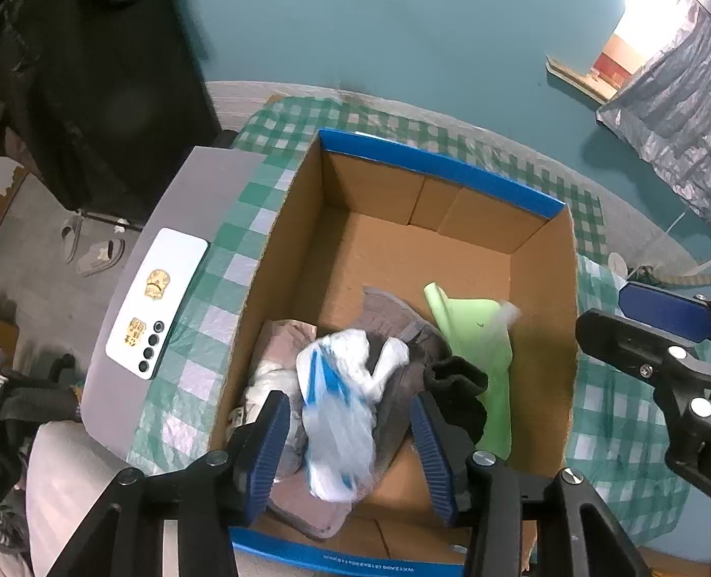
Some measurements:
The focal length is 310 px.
the depth at the surface at (464, 345)? Roughly is fine.
0.28 metres
Quick one: depth of the surface at (356, 269)? Roughly is fine.
0.31 metres
How far away from the viewer does the surface at (216, 414) sit? Roughly is fine.
0.16 metres
Please report how much more distance separates the camera from the surface at (288, 81) than from the surface at (257, 230). Roughly is fine.
0.50 metres
